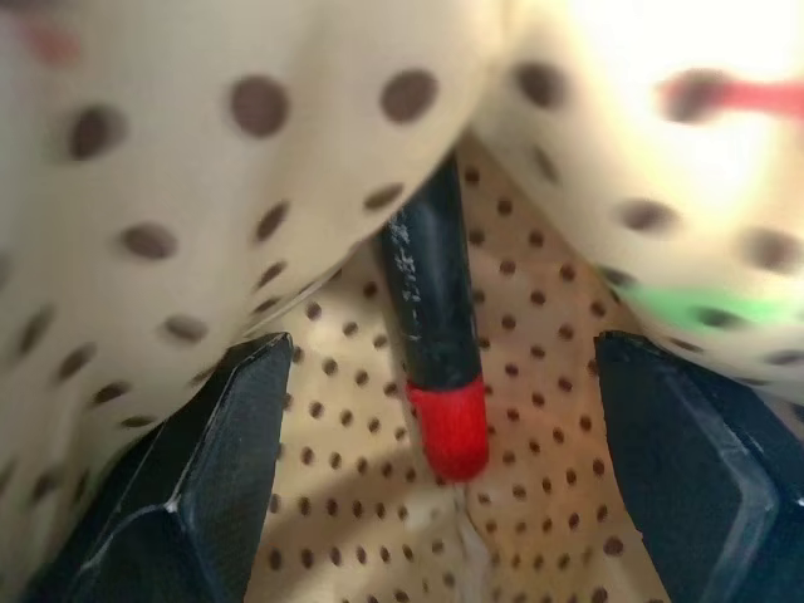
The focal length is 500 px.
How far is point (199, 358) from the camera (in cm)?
6.4
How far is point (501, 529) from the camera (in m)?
0.129
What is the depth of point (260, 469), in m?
0.083
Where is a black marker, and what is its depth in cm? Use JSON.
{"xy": [429, 322], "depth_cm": 10.2}
